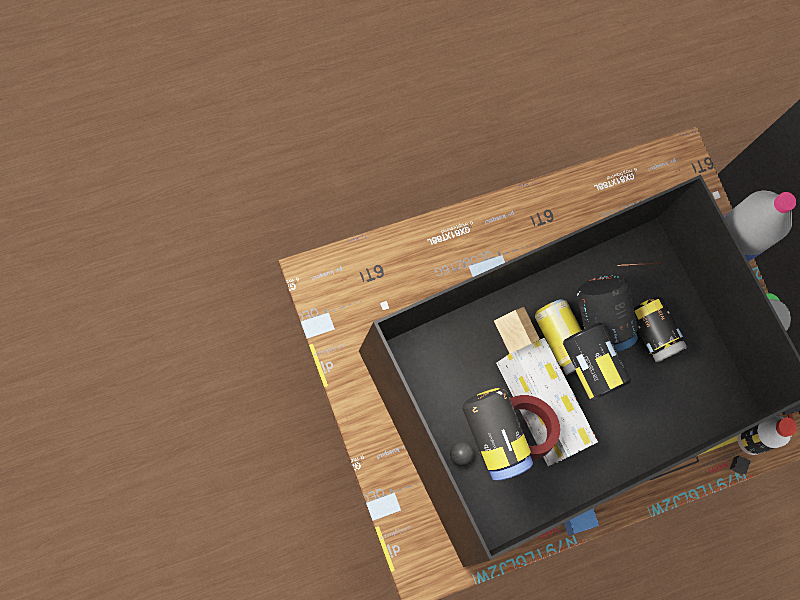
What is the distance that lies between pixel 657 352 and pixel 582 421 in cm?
19.2

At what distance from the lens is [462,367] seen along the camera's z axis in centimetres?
224.4

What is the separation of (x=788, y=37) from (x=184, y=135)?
164.7 centimetres

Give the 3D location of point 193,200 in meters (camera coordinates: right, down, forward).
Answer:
(-0.508, -0.245, 3.232)

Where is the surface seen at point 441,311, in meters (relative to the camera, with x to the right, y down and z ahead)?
(0.070, 0.019, 2.212)

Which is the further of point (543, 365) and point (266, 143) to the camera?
point (266, 143)

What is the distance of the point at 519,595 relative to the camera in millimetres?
3106

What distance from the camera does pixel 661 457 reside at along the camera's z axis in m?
2.253

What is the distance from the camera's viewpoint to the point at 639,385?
2280 mm

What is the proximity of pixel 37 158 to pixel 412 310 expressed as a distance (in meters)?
1.503

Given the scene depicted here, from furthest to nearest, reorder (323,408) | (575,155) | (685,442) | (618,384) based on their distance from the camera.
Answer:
(575,155) → (323,408) → (685,442) → (618,384)

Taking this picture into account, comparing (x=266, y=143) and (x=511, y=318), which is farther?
(x=266, y=143)

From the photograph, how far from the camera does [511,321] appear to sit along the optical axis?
2.134 m

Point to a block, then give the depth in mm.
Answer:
(581, 522), 2170 mm

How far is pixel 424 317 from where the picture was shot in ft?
7.174

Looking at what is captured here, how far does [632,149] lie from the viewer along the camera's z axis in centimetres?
239.0

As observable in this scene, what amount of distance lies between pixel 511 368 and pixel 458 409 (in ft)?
0.378

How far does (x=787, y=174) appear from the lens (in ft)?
8.826
